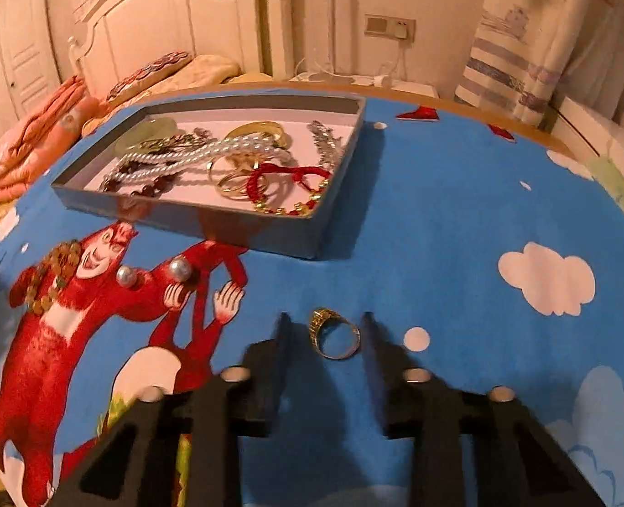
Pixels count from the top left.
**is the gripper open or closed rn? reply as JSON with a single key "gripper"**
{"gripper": "open"}

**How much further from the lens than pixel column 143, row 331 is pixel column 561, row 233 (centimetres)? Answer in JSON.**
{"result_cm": 2.4}

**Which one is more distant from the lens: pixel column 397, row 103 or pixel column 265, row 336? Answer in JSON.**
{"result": "pixel column 397, row 103"}

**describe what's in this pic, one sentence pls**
A gold-colored ring stands between two dark gripper fingers on a blue cartoon-print cloth, with a shallow grey box of bracelets and other jewelry behind it and a few loose pieces to the left.

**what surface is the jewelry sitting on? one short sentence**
It's on a surface covered with a blue cloth printed with red cartoon characters and clouds.

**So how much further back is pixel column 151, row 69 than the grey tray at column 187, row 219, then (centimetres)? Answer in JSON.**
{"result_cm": 56.2}

